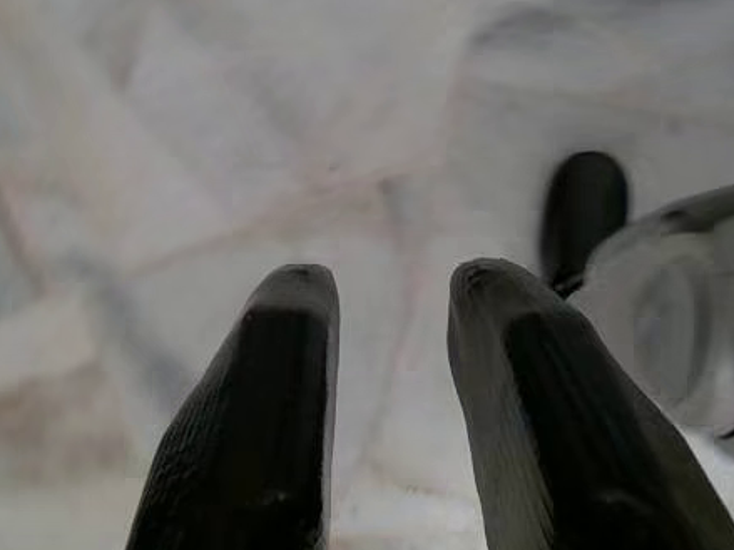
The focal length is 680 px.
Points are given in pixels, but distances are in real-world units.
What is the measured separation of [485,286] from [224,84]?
61.3 cm

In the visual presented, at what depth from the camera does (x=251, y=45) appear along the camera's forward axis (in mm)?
637

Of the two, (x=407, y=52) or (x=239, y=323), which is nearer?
(x=239, y=323)

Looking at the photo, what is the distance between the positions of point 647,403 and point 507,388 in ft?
0.045

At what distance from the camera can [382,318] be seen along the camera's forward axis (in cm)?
63.7

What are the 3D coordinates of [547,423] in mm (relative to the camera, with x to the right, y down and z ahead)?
(17, 14, 65)

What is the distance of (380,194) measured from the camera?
0.625 metres

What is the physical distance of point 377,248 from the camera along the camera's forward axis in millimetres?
632

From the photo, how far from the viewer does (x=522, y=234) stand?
1.992ft

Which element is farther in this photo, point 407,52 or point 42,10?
point 42,10

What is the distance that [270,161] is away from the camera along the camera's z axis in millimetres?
644

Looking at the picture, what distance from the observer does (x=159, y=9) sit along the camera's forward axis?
676mm

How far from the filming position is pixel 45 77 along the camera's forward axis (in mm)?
736

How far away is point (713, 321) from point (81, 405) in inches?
27.24

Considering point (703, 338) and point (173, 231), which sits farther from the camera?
point (173, 231)

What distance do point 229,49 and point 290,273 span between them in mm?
607

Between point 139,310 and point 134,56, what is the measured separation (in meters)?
0.269

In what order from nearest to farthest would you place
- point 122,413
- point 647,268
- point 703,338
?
point 703,338
point 647,268
point 122,413

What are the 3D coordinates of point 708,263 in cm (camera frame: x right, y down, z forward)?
(11.5, -0.4, 23.1)

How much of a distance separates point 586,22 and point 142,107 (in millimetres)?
440

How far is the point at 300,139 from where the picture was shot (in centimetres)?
63.5

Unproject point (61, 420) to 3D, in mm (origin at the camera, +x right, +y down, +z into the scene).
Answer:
(-351, 166, 765)

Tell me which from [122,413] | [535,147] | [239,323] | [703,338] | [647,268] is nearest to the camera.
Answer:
[239,323]
